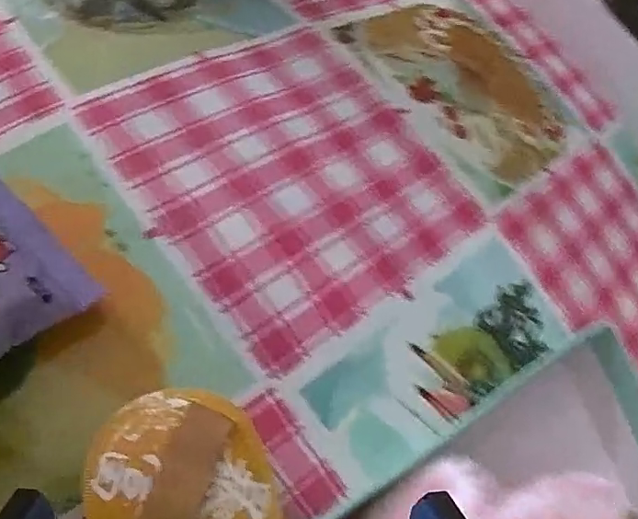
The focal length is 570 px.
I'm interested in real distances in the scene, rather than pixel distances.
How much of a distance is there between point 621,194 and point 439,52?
126 mm

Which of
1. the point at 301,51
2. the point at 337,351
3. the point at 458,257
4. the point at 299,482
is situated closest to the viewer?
the point at 299,482

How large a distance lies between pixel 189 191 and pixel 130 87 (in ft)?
0.17

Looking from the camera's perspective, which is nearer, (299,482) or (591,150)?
(299,482)

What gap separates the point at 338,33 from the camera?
0.26 m

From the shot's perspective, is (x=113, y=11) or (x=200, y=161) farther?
(x=113, y=11)

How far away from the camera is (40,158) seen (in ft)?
0.57

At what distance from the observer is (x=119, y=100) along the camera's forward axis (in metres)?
0.20

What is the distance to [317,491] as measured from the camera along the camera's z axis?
158 millimetres

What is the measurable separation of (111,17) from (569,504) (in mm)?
245

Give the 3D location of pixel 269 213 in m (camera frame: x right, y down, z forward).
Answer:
(-0.017, -0.016, 0.196)

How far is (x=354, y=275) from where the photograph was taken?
0.645ft

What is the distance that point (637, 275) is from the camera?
26.3 cm

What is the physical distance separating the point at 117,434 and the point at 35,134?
0.11 m

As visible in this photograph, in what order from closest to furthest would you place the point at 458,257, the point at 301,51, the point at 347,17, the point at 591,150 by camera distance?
1. the point at 458,257
2. the point at 301,51
3. the point at 347,17
4. the point at 591,150

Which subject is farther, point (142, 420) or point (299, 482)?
point (299, 482)

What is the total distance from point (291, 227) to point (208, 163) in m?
0.04

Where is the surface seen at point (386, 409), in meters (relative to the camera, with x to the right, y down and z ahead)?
(0.023, 0.048, 0.179)

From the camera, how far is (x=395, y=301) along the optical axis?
199 mm

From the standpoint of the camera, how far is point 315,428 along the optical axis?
167 mm

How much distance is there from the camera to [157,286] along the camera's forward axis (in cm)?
16.9

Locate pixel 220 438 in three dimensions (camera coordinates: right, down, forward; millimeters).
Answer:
(-25, 45, 137)

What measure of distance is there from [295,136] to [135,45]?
7.7 centimetres
